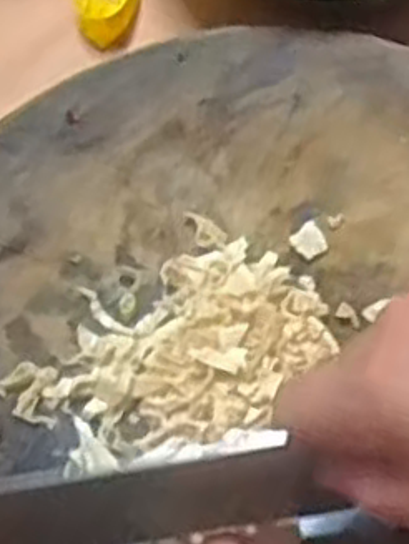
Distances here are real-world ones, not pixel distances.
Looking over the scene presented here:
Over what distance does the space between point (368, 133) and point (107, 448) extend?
19.0 centimetres

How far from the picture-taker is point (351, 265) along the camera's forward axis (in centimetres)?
46.3

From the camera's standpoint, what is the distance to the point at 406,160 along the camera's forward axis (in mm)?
486

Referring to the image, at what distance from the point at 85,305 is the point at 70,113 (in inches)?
4.26

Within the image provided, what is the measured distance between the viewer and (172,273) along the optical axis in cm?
46.8

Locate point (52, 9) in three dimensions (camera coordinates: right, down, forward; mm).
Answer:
(-89, -154, 616)

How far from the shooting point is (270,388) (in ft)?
1.40

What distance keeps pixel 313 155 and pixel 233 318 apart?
3.93 inches

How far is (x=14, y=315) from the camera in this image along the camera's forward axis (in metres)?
0.48

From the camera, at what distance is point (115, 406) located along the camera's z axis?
1.448ft

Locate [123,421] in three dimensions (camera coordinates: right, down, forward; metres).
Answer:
(-0.033, 0.061, 0.440)

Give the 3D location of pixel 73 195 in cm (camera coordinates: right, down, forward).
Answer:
(-6.2, -3.7, 50.4)

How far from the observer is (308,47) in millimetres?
527

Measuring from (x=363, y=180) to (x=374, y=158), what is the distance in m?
0.01

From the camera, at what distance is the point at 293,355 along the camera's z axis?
17.05 inches

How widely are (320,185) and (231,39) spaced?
0.350 feet

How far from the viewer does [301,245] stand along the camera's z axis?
46.7 centimetres
